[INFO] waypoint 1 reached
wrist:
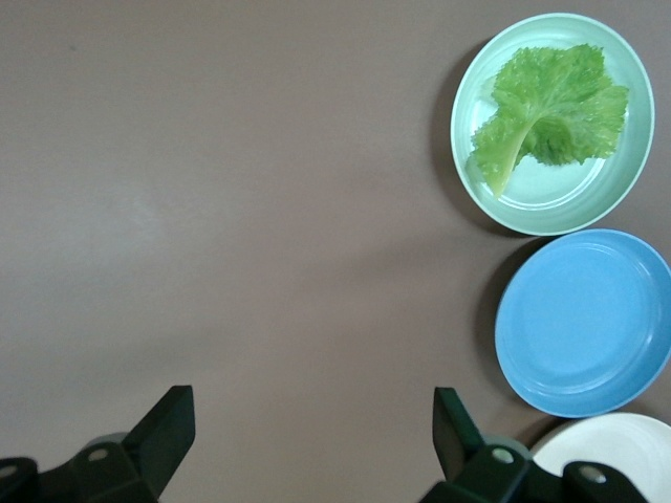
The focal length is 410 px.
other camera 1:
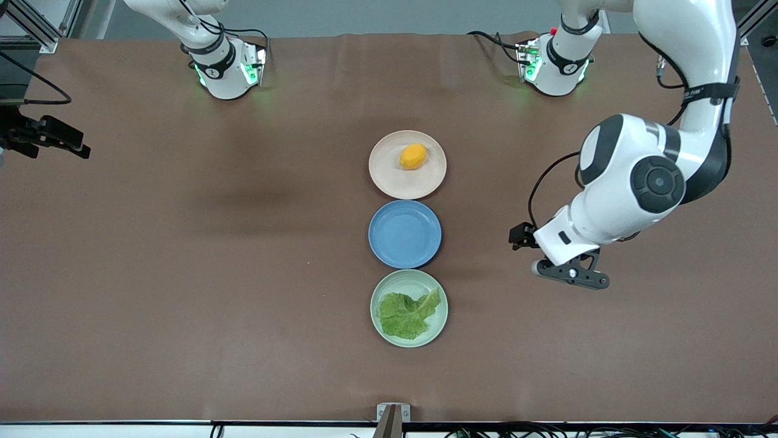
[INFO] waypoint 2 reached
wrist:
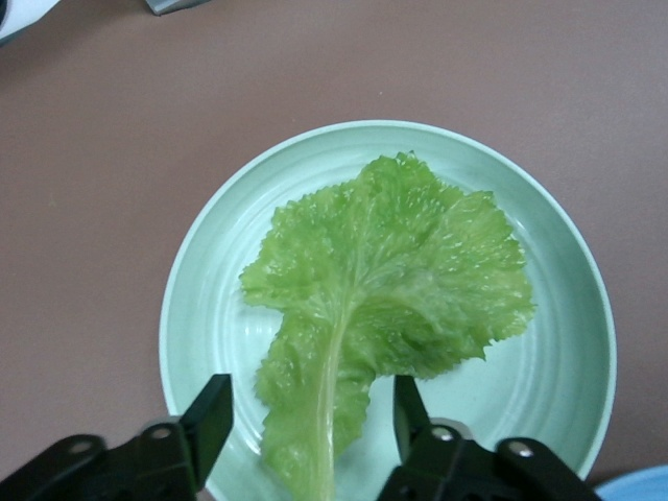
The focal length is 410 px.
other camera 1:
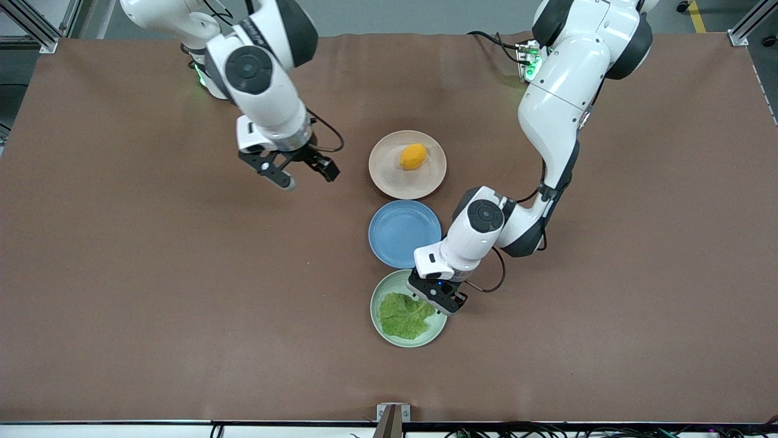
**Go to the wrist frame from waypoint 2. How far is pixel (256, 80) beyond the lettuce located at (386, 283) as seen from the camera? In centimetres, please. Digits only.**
6.1

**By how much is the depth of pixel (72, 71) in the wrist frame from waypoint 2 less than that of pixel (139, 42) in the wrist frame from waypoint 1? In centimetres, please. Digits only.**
11.0

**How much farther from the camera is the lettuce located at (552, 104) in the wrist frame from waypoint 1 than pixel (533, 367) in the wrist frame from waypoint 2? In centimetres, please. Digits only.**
18.2

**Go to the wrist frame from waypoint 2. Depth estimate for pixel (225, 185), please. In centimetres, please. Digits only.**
19.1

